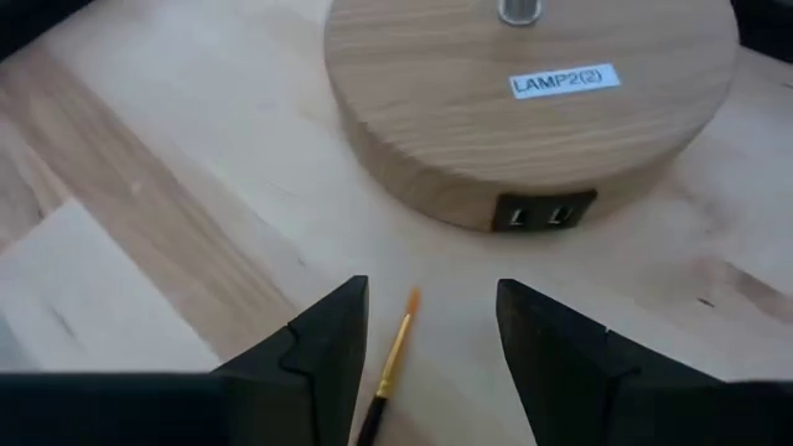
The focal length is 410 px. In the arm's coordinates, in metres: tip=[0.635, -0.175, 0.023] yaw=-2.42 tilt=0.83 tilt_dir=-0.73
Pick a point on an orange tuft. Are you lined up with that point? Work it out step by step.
Orange tuft: at (414, 299)
Where the gripper would land if it went straight down: (438, 312)
Offset right in the image: about -0.007 m
Offset up in the image: about 0.005 m
Image right, in the arm's axes = (cos(yaw), sin(yaw)) = (cos(-2.42), sin(-2.42)) = (-0.751, -0.661)
Image up, in the arm's axes = (-sin(yaw), cos(yaw)) = (0.661, -0.751)
Move = offset right * image right + offset up * image up = -0.007 * (-0.751, -0.661) + 0.005 * (0.661, -0.751) = (0.009, 0.001) m
New position = tip + move = (0.635, -0.175) + (0.009, 0.001) = (0.644, -0.174) m
Distance to move = sqrt(0.009^2 + 0.001^2) = 0.009 m
Lined up (within 0.02 m)? 0.009 < 0.02, so yes
